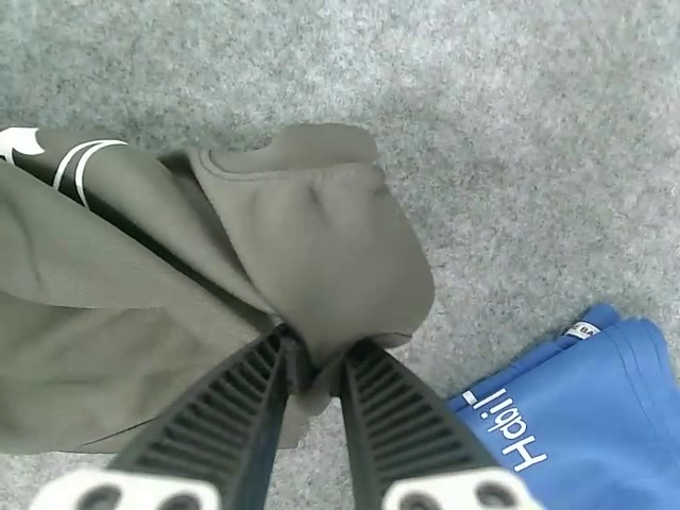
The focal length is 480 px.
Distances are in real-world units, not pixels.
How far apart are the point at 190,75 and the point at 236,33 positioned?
29 millimetres

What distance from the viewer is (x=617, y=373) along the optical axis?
251 mm

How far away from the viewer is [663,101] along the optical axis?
0.843 ft

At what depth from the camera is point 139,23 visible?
21.7cm

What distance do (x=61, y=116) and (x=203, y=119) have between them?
63mm

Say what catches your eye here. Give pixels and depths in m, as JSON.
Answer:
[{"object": "folded shirt", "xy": [595, 415], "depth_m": 0.257}]

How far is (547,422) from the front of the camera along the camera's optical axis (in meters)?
0.258

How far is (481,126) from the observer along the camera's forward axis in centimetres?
24.6

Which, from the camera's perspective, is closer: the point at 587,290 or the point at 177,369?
the point at 177,369

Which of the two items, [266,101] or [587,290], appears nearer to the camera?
[266,101]

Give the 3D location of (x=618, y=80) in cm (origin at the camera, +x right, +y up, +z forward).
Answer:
(14.0, 9.2, 25.2)

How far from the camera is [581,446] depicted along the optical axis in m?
0.262

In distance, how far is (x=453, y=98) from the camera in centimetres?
24.2

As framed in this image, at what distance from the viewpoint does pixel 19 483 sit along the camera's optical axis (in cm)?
24.7

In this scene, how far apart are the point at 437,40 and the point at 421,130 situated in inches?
1.69

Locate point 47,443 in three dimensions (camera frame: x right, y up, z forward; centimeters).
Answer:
(-13.8, -8.5, 21.7)

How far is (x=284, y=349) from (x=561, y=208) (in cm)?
19.6

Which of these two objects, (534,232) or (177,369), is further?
(534,232)
